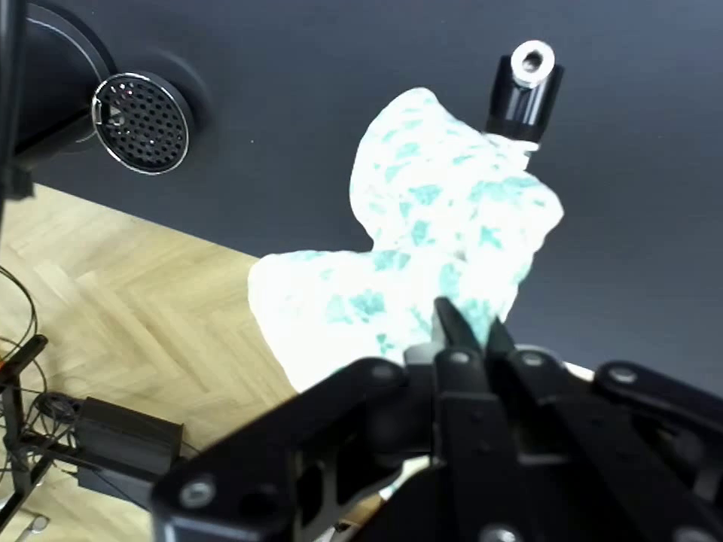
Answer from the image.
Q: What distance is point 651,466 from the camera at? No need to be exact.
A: Around 9 cm.
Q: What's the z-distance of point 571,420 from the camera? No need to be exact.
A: Around 10 cm.
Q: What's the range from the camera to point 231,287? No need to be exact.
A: Around 161 cm.
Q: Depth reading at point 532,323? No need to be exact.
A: Around 59 cm.
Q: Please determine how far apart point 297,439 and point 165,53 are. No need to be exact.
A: Around 48 cm.
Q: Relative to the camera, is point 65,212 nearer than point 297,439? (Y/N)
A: N.
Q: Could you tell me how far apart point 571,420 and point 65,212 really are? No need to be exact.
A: Around 170 cm.
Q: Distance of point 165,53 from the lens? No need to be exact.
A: Around 49 cm.
